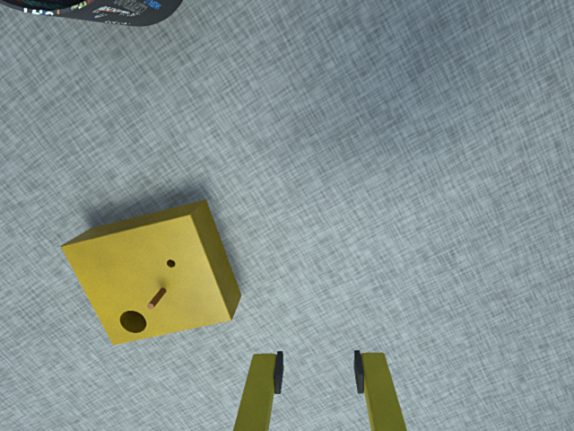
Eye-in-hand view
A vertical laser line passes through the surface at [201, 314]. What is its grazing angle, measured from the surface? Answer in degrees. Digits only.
90
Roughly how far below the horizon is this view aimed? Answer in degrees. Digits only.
70
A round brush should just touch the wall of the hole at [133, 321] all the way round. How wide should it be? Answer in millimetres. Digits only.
18
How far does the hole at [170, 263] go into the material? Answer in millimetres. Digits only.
6
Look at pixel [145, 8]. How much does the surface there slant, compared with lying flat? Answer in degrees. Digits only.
84
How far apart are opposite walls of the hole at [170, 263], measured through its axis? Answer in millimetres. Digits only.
6
